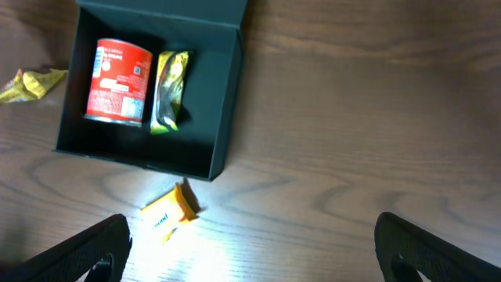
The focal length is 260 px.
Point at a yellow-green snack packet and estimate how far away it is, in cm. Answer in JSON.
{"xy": [173, 59], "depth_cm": 33.4}
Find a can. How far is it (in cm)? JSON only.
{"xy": [122, 59], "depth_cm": 31.1}
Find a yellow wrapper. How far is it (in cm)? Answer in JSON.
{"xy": [30, 84], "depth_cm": 35.4}
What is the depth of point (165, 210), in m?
0.351
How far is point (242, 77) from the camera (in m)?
0.369
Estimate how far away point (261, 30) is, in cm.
36.7
